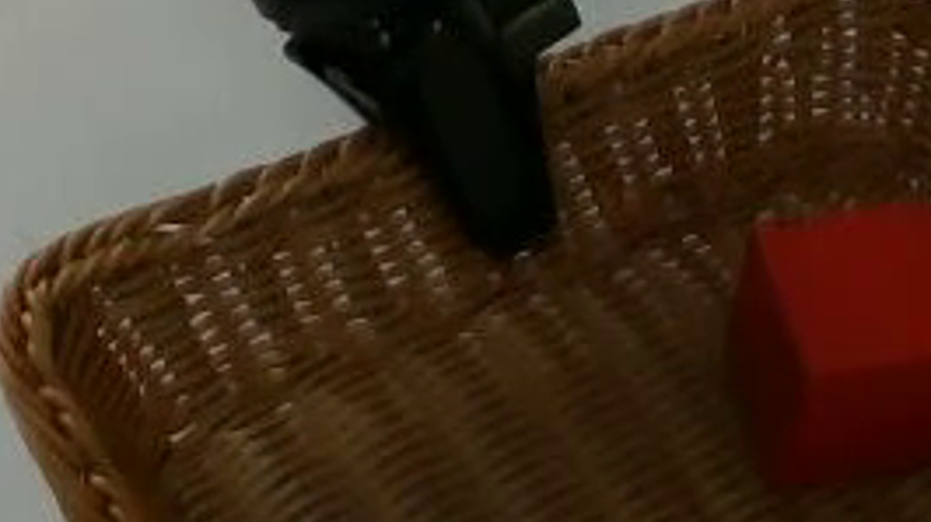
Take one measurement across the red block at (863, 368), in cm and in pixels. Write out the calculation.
Actual size ≈ 6.8 cm
Edges: (842, 214), (879, 474)
Apparent size = √((879 − 842)² + (474 − 214)²) = 263 px
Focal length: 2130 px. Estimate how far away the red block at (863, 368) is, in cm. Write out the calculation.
Depth = focal length × actual size / apparent size = 2130 × 6.8 / 263 = 55.1 cm
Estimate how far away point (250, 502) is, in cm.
53.5
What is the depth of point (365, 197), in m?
0.538
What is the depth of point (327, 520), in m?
0.534
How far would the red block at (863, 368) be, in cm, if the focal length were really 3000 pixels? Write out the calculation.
Depth = focal length × actual size / apparent size = 3000 × 6.8 / 263 = 77.6 cm
